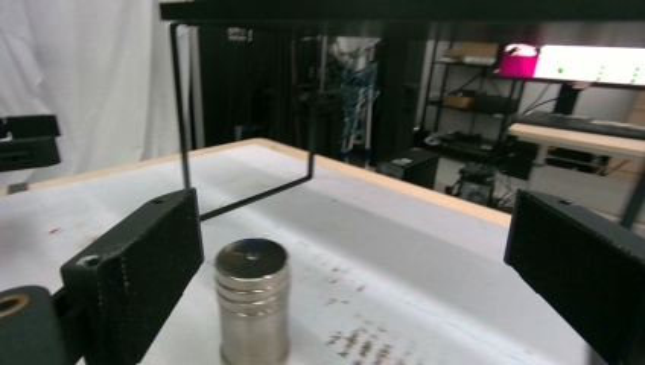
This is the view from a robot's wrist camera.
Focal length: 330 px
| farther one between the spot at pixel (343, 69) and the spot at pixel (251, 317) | spot at pixel (343, 69) |
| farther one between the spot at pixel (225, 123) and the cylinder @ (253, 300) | spot at pixel (225, 123) |
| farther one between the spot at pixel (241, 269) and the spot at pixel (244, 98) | spot at pixel (244, 98) |
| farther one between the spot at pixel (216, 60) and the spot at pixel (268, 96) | spot at pixel (268, 96) |
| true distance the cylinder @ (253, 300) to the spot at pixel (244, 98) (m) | 2.05 |
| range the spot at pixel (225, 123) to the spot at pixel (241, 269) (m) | 1.99 |
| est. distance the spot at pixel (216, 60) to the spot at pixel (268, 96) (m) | 0.41 |
